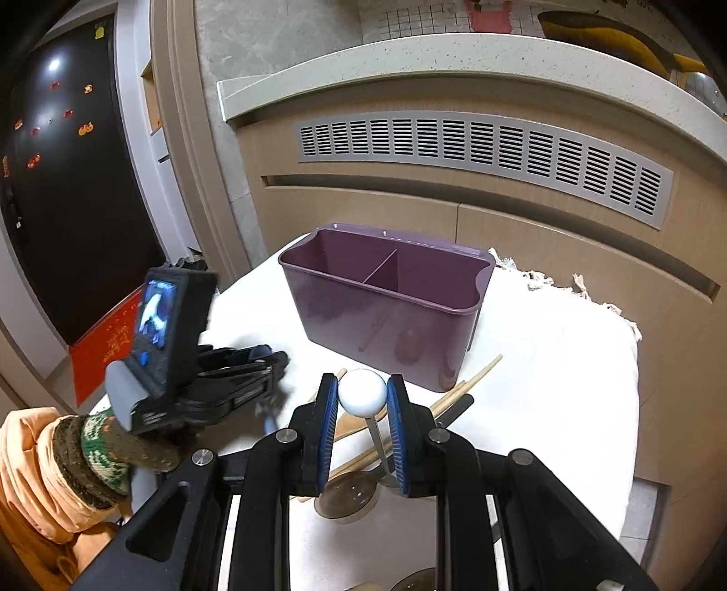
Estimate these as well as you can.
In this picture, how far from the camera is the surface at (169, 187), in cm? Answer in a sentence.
From where the picture was taken, the surface at (169, 187) is about 129.5 cm away.
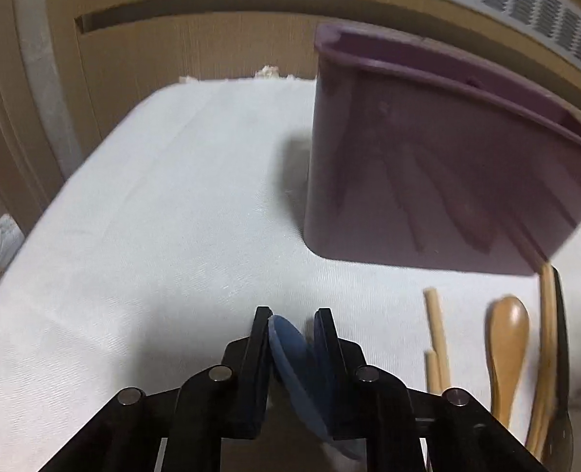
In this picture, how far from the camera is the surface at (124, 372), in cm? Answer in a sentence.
From where the picture was taken, the surface at (124, 372) is about 10.9 cm away.
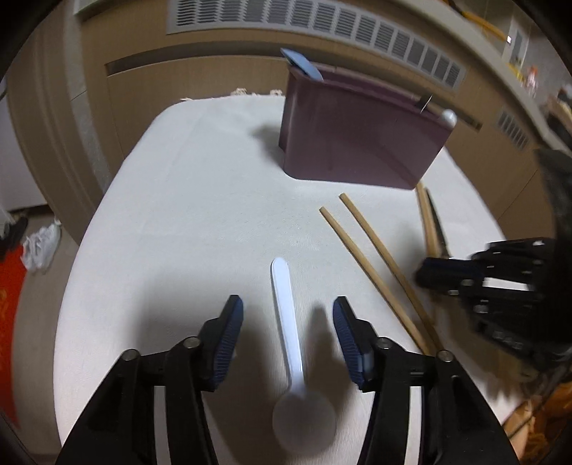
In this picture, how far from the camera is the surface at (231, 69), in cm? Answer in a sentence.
From where the picture was taken, the surface at (231, 69) is about 28.3 cm away.
